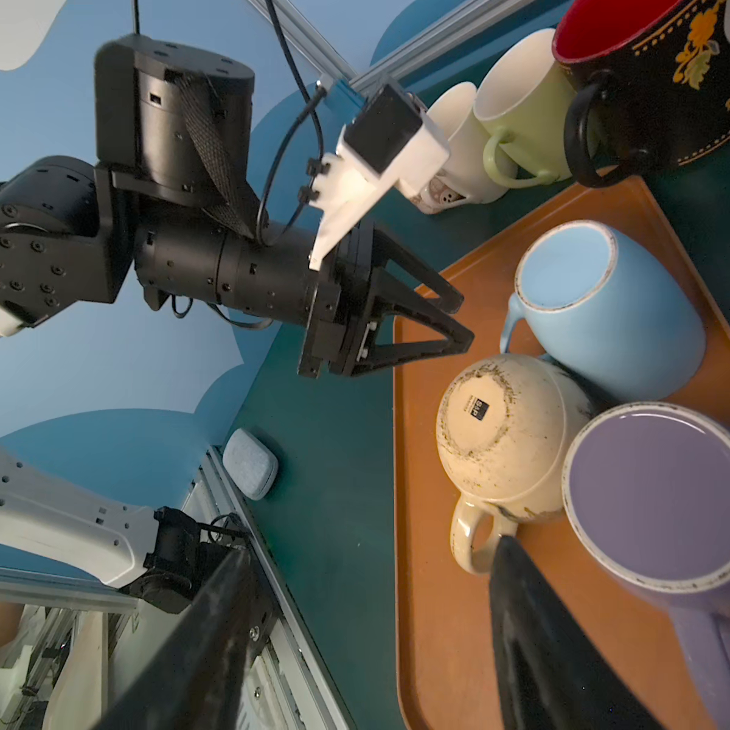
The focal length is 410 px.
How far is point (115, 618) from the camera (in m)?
0.824
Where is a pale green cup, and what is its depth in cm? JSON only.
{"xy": [527, 120], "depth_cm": 34.7}
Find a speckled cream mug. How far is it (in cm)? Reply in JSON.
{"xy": [514, 412], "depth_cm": 23.6}
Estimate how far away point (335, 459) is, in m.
0.494
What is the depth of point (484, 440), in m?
0.244
